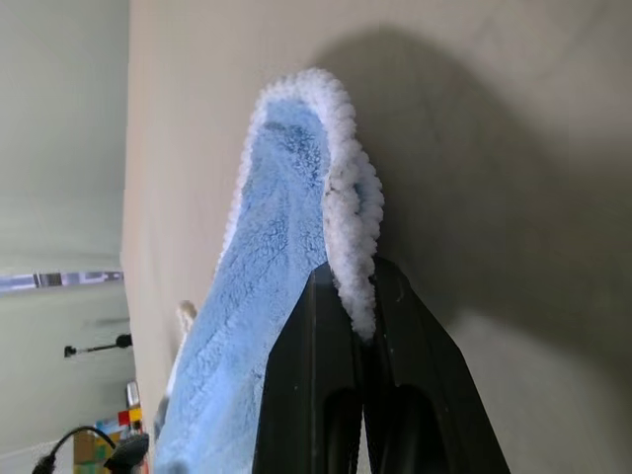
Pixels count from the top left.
(1) Report the depth value at point (493, 227).
Solution: roughly 0.078 m
(2) how far between point (404, 79) and point (234, 370)
Solution: roughly 0.126 m
(3) Okay, point (610, 301) versus point (234, 370): which one's closer to the camera?
Solution: point (610, 301)
(4) Camera-to-point (462, 152) range?
Solution: roughly 0.082 m
